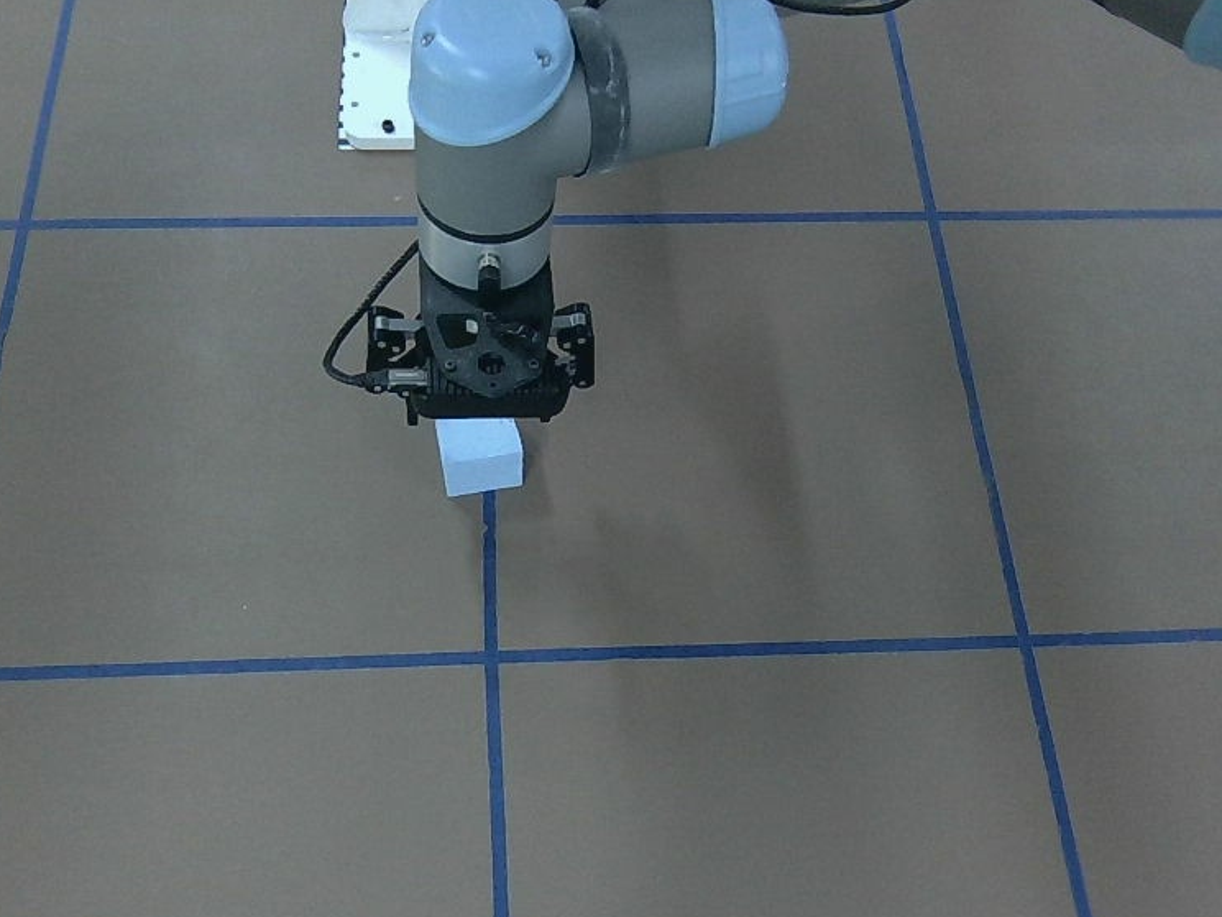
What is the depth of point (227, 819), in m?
0.780
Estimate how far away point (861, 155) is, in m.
1.052
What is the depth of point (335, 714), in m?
0.810
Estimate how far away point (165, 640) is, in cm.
82.5
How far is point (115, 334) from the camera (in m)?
0.928
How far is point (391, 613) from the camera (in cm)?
84.4
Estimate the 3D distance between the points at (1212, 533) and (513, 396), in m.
0.614
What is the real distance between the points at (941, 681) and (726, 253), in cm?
40.9
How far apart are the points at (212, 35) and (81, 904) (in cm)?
77.7
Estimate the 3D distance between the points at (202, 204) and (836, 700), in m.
0.674
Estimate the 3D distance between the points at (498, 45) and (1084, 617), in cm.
62.9
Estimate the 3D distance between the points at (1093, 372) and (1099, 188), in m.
0.210
